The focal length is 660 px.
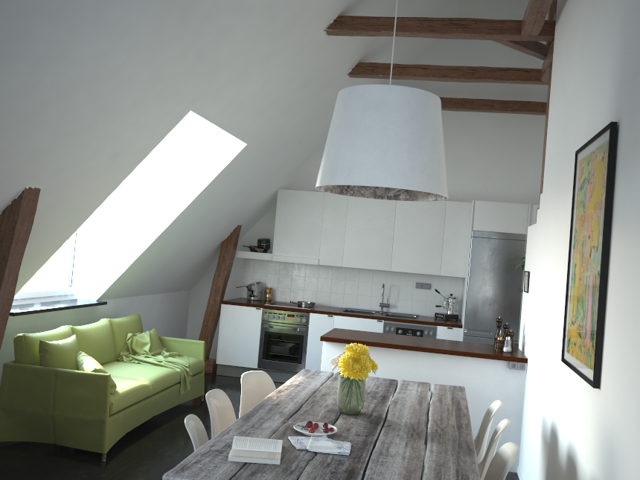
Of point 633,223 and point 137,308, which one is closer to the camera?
point 633,223

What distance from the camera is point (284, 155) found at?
24.5 ft

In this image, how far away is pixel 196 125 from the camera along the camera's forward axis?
554 centimetres

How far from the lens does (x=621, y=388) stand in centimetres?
255

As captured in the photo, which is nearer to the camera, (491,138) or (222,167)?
(222,167)

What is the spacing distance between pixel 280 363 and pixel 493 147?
3775mm

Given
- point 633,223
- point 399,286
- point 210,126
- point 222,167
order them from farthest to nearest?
1. point 399,286
2. point 222,167
3. point 210,126
4. point 633,223

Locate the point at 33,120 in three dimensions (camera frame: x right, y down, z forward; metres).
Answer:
(-1.56, -0.66, 3.64)

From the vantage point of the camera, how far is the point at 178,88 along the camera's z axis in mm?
4525

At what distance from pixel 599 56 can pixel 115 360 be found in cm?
489

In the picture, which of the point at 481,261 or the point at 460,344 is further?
the point at 481,261

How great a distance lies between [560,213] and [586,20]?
1187mm

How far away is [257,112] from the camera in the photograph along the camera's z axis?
5.90 metres

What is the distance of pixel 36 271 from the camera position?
5.08 meters

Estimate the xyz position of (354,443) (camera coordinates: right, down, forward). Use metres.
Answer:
(0.15, 0.91, 2.94)

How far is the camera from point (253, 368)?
8015 mm

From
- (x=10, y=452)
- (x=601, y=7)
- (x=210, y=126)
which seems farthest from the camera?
(x=210, y=126)

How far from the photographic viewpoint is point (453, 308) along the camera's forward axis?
8.33 metres

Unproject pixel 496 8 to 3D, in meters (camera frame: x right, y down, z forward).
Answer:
(2.16, -2.83, 8.01)

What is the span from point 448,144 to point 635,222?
6013mm

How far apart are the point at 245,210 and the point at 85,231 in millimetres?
2033

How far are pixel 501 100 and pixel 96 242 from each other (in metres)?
4.89

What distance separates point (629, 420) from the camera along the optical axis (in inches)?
94.9
